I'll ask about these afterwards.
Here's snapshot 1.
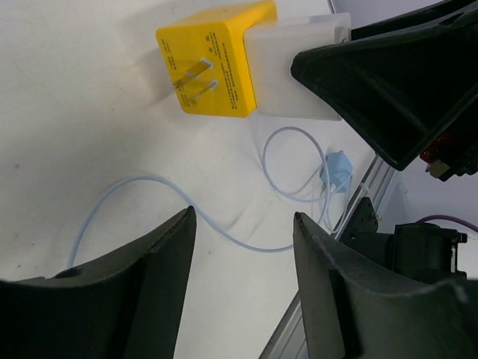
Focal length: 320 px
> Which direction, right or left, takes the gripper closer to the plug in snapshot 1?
right
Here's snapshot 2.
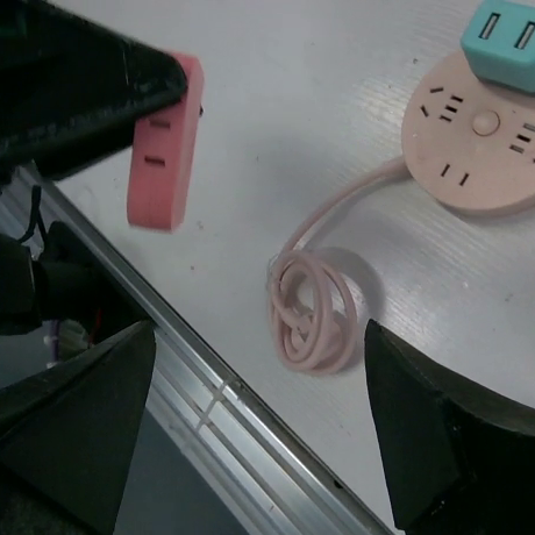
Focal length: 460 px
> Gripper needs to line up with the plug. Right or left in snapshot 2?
right
